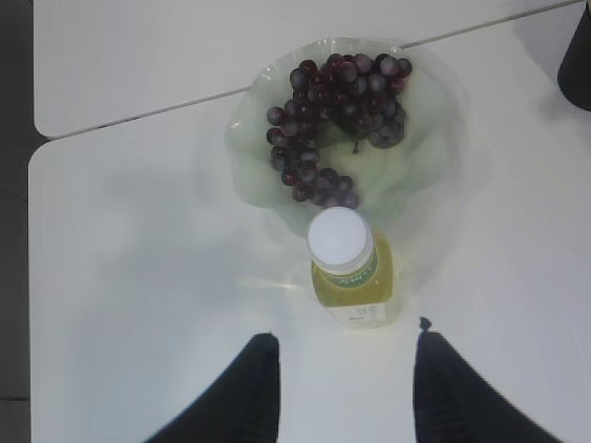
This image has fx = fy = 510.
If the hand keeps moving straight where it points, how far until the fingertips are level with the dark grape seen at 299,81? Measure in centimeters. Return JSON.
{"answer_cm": 43.4}
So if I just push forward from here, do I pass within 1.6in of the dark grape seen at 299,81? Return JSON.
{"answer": false}
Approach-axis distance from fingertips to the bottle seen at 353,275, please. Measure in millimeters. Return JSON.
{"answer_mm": 205}
